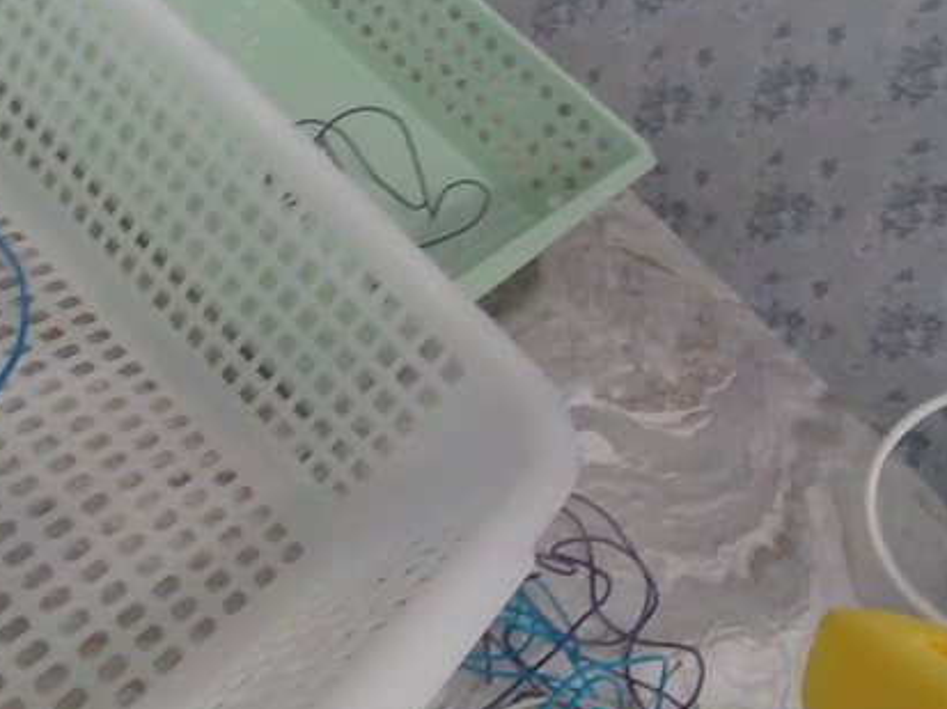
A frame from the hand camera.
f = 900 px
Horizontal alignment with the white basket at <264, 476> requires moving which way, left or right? Left
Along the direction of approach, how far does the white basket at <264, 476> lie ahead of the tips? 219 mm
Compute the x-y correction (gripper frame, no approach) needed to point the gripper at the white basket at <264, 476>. 34 mm left, 132 mm down
